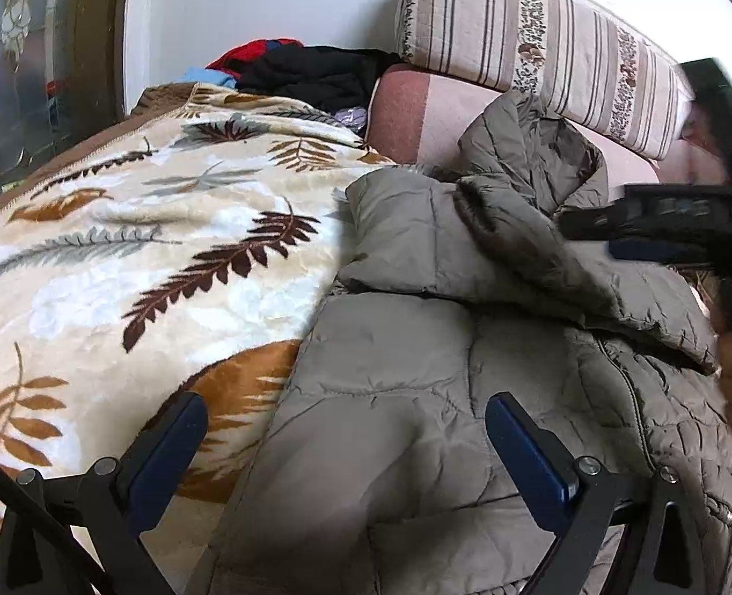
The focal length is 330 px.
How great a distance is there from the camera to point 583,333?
9.69 inches

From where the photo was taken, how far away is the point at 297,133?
515 millimetres

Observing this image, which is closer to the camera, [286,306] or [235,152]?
[286,306]

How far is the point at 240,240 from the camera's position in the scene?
0.914 ft

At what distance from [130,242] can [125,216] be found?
0.040 metres

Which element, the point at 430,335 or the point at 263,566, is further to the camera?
the point at 430,335

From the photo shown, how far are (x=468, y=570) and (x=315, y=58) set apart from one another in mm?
855

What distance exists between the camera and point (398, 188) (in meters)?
0.296

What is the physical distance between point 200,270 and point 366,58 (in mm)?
665

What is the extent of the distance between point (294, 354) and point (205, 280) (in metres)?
0.098

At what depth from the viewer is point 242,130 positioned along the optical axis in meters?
0.489

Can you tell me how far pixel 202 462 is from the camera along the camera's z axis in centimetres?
13.6

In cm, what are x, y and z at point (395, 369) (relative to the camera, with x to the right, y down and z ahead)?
(1.6, 3.8, 17.3)

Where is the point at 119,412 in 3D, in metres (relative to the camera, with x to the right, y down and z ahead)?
(-0.135, 0.064, 0.137)

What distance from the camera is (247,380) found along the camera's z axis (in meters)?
0.182

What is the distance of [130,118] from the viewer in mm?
516

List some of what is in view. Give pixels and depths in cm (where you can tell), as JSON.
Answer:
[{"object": "grey-green quilted jacket", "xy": [403, 369], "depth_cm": 17.3}, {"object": "leaf-print blanket", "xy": [134, 240], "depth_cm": 25.6}, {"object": "pink bolster", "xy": [418, 117], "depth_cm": 55.0}, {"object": "fur-edged hood", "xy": [520, 208], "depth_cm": 23.5}, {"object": "striped cushion", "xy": [536, 36]}]
